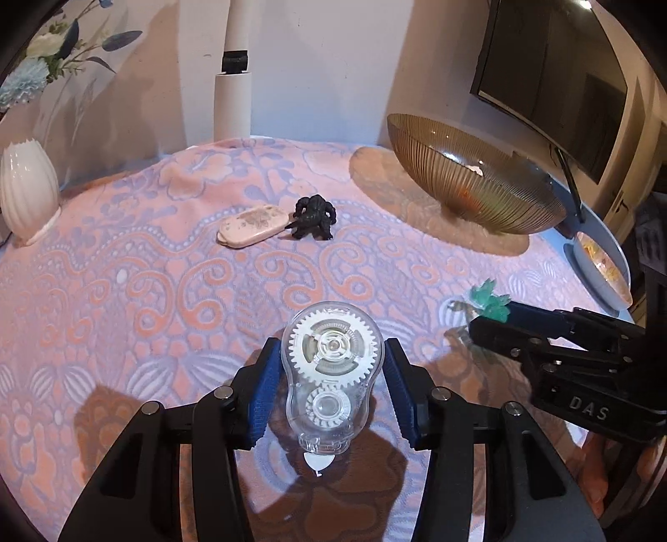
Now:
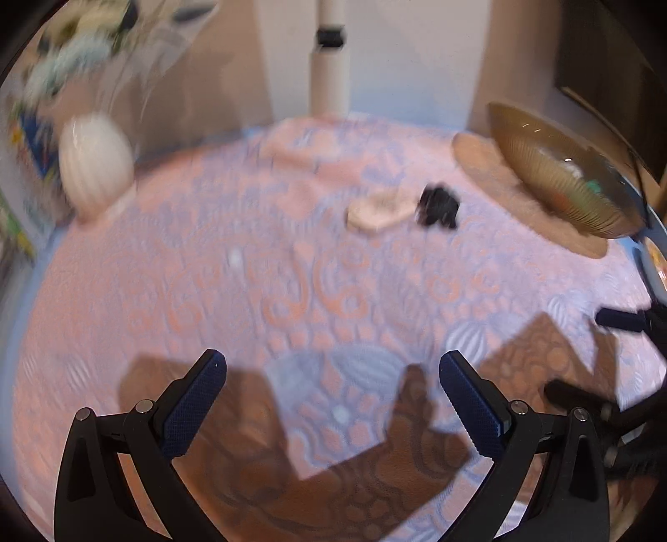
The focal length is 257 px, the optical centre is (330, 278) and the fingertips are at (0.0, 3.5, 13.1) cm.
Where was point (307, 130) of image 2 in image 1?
[205, 154]
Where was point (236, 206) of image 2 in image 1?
[131, 229]
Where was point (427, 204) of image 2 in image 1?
[299, 217]
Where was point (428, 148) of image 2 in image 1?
[323, 163]
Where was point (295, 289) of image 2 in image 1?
[162, 304]
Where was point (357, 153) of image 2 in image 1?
[244, 173]
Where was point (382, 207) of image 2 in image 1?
[250, 224]
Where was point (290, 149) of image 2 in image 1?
[185, 173]
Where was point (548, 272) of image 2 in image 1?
[442, 274]
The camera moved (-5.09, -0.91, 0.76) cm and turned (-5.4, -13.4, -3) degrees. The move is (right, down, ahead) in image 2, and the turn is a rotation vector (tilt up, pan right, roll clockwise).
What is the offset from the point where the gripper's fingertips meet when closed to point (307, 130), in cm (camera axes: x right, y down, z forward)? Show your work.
Same point in image 1: (205, 154)
Lens distortion: too large to triangulate
Estimated depth ≈ 24.7 cm
Right of the camera ≈ -2.6 cm
Down from the camera ≈ -16.2 cm
Offset = (right, down, depth) − fingertips = (-2.6, -16.2, 24.7) − (0.0, 3.5, 13.1) = (-2.6, -19.7, 11.6) cm
Between the fingers? no
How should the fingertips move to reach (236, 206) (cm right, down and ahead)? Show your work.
Same point in image 1: (131, 229)
Lens distortion: too large to triangulate
Estimated depth ≈ 19.6 cm
Right of the camera ≈ -7.7 cm
Down from the camera ≈ -6.0 cm
Offset = (right, down, depth) − fingertips = (-7.7, -6.0, 19.6) − (0.0, 3.5, 13.1) = (-7.7, -9.5, 6.5) cm
Between the fingers? no
